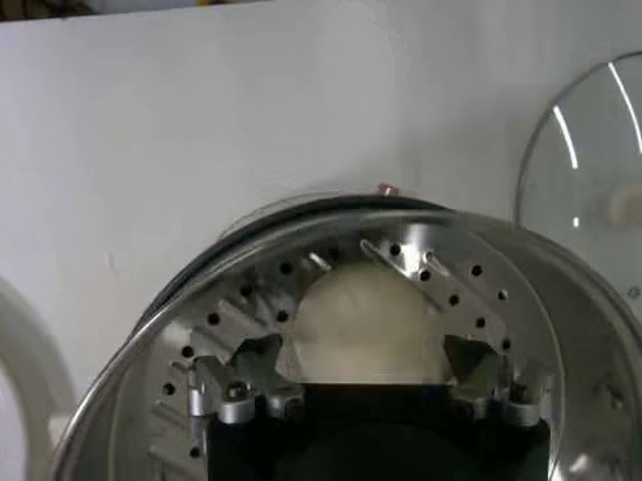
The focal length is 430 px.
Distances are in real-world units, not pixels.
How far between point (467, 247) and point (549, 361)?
9.7 centimetres

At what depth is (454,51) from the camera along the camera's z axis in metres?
0.391

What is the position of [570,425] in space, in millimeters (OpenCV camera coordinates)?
(164, 122, 273)

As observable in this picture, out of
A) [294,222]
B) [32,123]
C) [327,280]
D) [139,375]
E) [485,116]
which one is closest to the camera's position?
[294,222]

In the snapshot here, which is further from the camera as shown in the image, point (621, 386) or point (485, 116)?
point (485, 116)

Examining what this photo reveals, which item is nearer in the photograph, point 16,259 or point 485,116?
point 16,259

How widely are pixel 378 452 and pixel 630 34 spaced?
0.496 meters

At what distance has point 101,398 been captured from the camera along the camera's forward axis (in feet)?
0.538

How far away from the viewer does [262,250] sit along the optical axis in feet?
0.563

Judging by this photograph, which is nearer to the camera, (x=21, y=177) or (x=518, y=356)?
(x=518, y=356)

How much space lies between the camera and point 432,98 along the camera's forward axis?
39.3cm

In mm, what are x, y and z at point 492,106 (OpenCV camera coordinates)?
(163, -127, 404)

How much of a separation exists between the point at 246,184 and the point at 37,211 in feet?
0.534

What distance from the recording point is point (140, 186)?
360 millimetres

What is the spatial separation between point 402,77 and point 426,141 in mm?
61

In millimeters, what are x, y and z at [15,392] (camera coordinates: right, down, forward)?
(-241, 120, 350)

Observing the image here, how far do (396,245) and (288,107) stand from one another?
6.99 inches

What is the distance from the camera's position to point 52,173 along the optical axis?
34.8 centimetres

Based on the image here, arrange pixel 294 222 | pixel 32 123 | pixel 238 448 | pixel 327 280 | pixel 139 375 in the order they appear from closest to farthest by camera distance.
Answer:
pixel 238 448 < pixel 294 222 < pixel 139 375 < pixel 327 280 < pixel 32 123

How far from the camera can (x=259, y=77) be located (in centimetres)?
36.6

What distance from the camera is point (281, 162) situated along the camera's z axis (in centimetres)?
37.8

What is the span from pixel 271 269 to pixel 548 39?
36.4 cm

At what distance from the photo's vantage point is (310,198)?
38.4 cm
